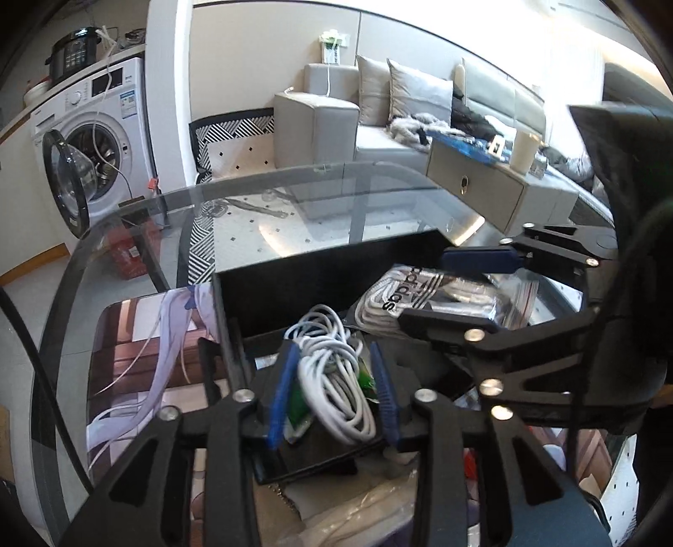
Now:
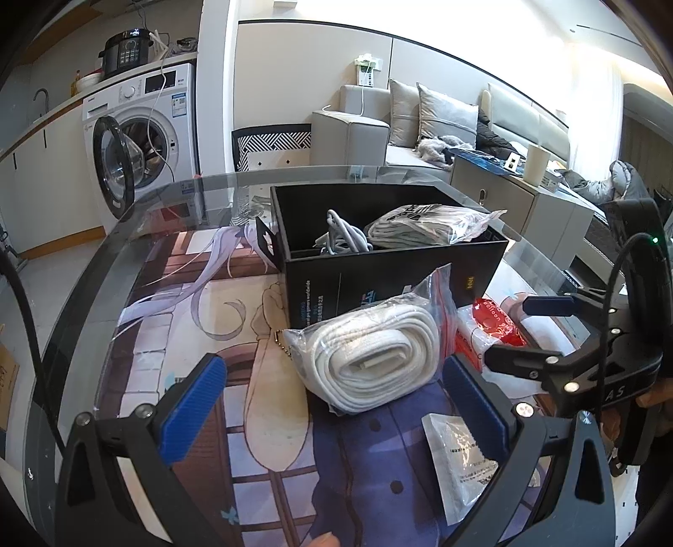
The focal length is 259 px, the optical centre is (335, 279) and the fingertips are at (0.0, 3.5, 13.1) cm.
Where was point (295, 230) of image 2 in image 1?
[256, 308]
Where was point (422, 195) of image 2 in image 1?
[418, 242]
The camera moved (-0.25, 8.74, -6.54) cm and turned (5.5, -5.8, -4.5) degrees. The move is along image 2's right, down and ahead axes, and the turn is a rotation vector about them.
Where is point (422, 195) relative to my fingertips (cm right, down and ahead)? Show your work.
Match in image 1: (418, 242)
Lens distortion: too large to triangulate
Depth by eye: about 25.7 cm
Right of the camera: about 9.5 cm
Down from the camera: about -9.1 cm
Offset = (right, down, depth) - fingertips = (9.5, -9.1, 25.7) - (0.0, 3.5, 13.1) = (9.5, -12.6, 12.6) cm
Between the fingers? no
